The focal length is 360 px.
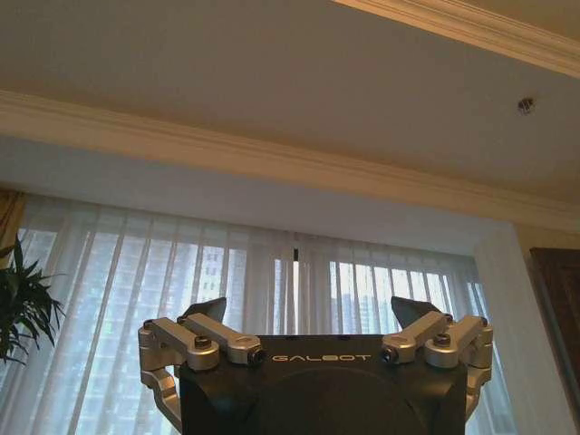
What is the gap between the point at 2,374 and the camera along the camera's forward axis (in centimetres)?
204.0

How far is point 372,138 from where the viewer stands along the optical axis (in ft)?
6.795

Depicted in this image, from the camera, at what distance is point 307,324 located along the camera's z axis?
2713 mm

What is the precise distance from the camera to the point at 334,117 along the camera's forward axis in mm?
1925

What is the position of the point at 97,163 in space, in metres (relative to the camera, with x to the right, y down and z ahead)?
(-1.079, -0.318, 1.969)

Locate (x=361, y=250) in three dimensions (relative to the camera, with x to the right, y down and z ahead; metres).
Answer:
(0.611, 0.262, 3.148)

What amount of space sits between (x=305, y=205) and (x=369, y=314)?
45.30 inches

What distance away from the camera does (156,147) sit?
1.947 m

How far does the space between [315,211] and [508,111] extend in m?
1.236

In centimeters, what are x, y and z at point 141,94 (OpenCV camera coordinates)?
(-76.5, -64.4, 181.3)

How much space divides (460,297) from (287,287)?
1626 millimetres

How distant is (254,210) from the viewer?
2447 millimetres

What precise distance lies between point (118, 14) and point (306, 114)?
3.130 ft

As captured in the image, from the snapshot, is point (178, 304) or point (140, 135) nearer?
point (140, 135)

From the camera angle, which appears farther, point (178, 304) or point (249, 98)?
point (178, 304)

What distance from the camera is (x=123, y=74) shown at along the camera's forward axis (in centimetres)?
169.6

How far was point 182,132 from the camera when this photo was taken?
1.998 meters

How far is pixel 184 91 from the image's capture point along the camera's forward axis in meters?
1.787

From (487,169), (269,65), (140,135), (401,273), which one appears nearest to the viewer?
(269,65)

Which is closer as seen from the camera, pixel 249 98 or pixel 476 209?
pixel 249 98

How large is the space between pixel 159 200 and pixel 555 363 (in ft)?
8.571

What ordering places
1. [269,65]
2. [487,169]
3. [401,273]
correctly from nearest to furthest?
[269,65] < [487,169] < [401,273]

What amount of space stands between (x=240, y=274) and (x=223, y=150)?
3.419 ft
